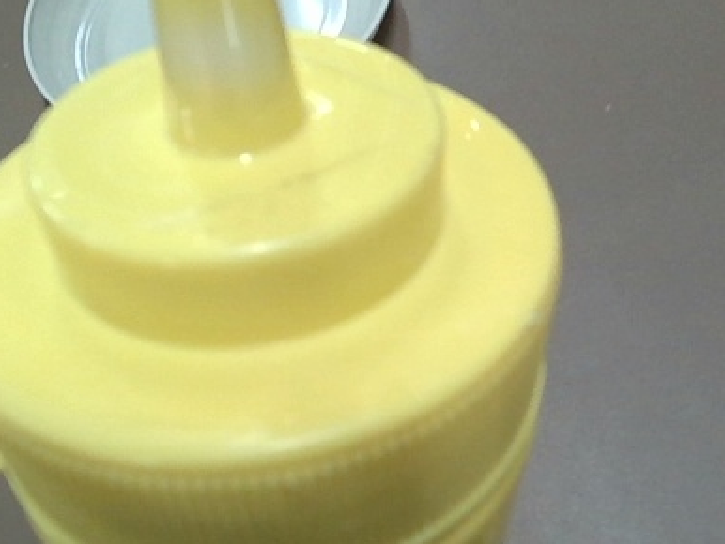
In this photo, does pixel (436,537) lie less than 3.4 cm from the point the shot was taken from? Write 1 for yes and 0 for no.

0

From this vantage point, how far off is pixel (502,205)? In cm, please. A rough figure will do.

8

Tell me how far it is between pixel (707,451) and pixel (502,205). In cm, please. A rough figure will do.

22

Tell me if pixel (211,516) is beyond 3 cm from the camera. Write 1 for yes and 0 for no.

1

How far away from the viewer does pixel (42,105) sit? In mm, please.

395

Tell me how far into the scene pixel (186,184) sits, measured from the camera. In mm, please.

73

